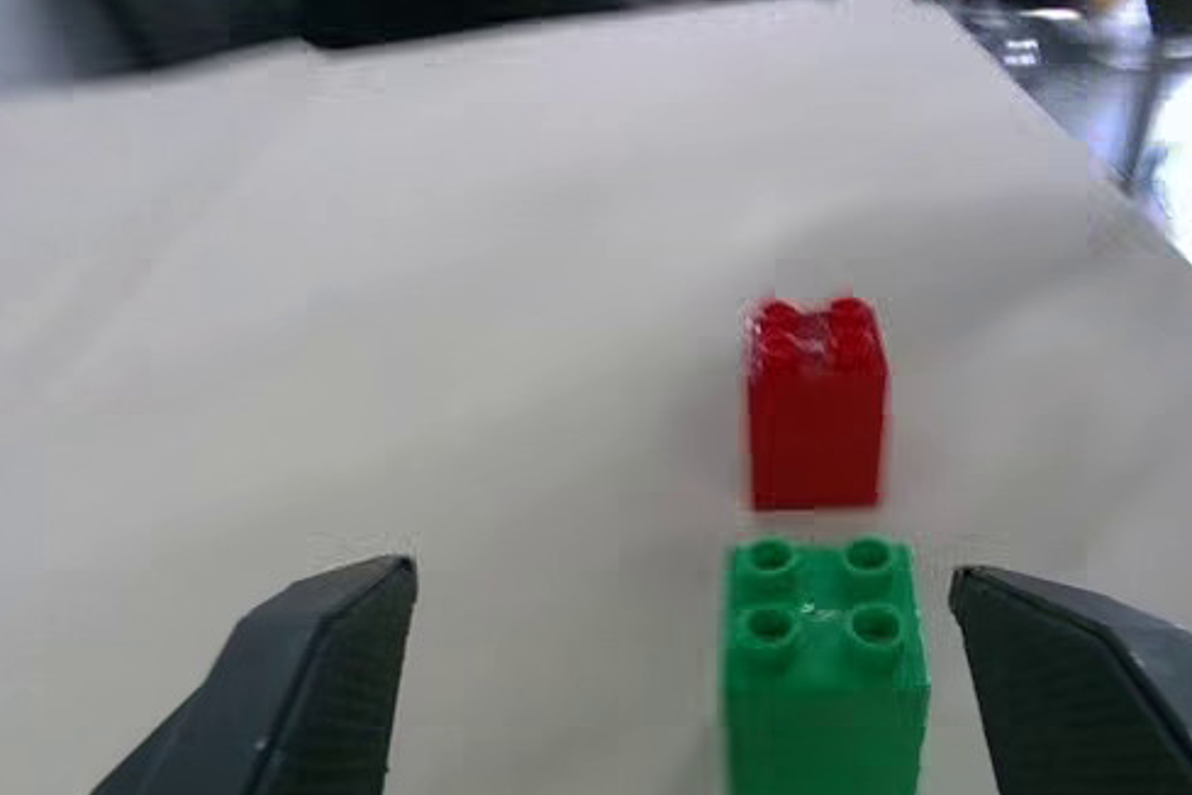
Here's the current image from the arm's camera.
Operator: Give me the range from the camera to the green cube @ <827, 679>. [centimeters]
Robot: approximately 15.2 centimetres
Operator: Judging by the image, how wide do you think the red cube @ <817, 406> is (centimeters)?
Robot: approximately 3.3 centimetres
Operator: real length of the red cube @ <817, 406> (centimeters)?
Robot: approximately 5.0 centimetres
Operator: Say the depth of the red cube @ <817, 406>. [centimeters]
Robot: approximately 22.6 centimetres
